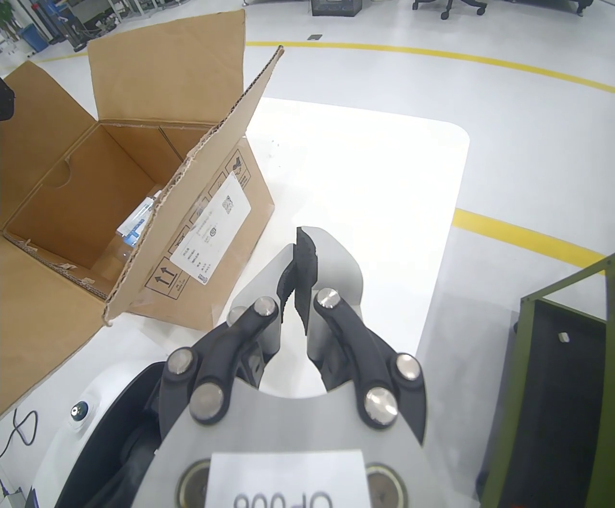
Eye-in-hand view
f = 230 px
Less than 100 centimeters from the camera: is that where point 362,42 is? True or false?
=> false
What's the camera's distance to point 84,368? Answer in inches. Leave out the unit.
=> 15.0
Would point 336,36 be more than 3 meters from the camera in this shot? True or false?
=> false
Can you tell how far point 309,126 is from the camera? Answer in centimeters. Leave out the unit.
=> 41.9
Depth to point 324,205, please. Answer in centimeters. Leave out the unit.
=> 34.3
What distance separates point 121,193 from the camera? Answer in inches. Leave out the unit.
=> 15.8
